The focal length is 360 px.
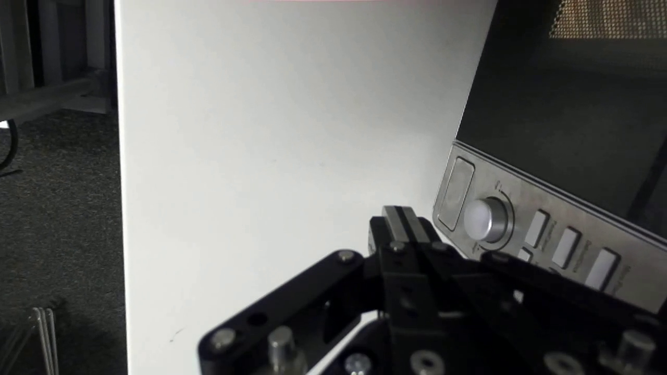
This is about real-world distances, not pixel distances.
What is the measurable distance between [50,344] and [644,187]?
1.74 m

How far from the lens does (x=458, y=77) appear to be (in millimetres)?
302

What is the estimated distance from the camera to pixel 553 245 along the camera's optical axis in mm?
208

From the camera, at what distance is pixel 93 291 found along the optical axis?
51.94 inches

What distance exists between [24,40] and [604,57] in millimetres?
1140

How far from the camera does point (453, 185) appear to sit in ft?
1.01

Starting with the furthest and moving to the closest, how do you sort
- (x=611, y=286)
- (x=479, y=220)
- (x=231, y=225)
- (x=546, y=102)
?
(x=231, y=225)
(x=479, y=220)
(x=546, y=102)
(x=611, y=286)

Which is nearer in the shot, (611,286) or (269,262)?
(611,286)

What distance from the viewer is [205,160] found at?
286 millimetres

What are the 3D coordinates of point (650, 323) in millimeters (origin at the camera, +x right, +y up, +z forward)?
(80, -34, 89)

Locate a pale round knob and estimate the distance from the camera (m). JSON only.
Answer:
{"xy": [485, 220], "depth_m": 0.248}

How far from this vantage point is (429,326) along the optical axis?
8.1 centimetres

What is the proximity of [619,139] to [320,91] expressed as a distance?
192 millimetres

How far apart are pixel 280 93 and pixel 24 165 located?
123.4cm

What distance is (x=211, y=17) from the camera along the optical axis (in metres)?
0.25

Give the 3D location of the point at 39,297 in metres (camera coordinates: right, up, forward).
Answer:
(-1.042, -0.400, 1.289)

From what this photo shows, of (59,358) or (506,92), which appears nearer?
(506,92)

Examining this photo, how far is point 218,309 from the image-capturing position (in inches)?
13.40
